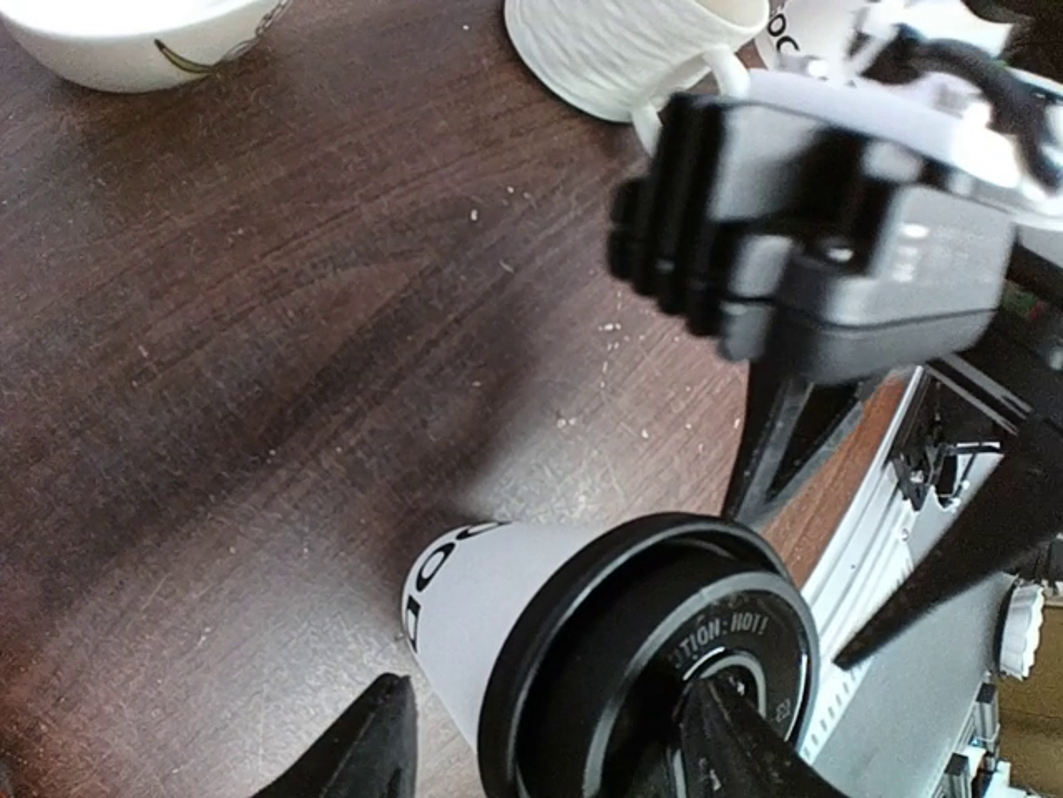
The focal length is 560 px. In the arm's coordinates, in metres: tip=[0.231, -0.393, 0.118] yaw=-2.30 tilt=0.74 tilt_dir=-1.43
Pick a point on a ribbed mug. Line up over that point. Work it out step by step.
Ribbed mug: at (631, 50)
Spot straight below the gripper: (552, 704)
Error right in the image ≈ 0.067 m
Error up in the image ≈ 0.214 m
Image right, in the arm's axes = (cos(yaw), sin(yaw)) = (cos(-2.30), sin(-2.30)) = (-0.666, -0.746)
Image up, in the arm's axes = (-sin(yaw), cos(yaw)) = (0.746, -0.666)
Move = error right × image right + error up × image up = 0.067 × (-0.666, -0.746) + 0.214 × (0.746, -0.666) = (0.115, -0.193) m
Goal = tip + move = (0.231, -0.393) + (0.115, -0.193) = (0.346, -0.586) m
Length of the move = √(0.115² + (-0.193)²) = 0.225 m
Lined up before moving (within 0.02 m)? 0.225 ≥ 0.02, so no
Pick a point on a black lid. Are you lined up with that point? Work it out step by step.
Black lid: at (650, 650)
Spot straight below the gripper: (552, 704)
Error right in the image ≈ 0.011 m
Error up in the image ≈ 0.014 m
Image right, in the arm's axes = (cos(yaw), sin(yaw)) = (cos(-2.30), sin(-2.30)) = (-0.666, -0.746)
Image up, in the arm's axes = (-sin(yaw), cos(yaw)) = (0.746, -0.666)
Move = error right × image right + error up × image up = 0.011 × (-0.666, -0.746) + 0.014 × (0.746, -0.666) = (0.003, -0.018) m
Goal = tip + move = (0.231, -0.393) + (0.003, -0.018) = (0.234, -0.411) m
Length of the move = √(0.003² + (-0.018)²) = 0.018 m
Lined up (within 0.02 m)? 0.018 < 0.02, so yes
